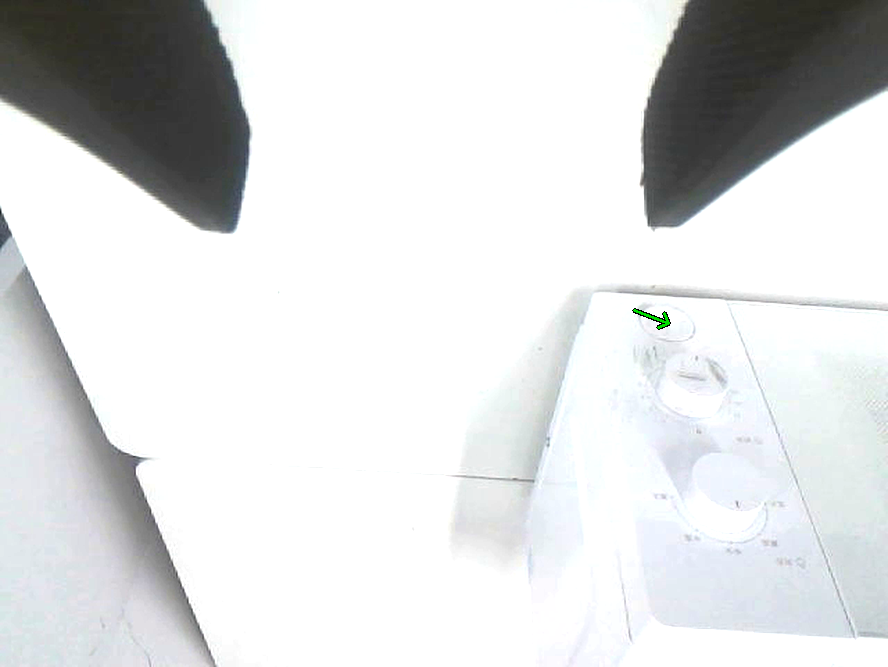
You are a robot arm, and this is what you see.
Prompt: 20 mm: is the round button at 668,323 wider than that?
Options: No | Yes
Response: Yes

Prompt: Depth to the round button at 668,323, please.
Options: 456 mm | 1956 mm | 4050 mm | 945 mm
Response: 456 mm

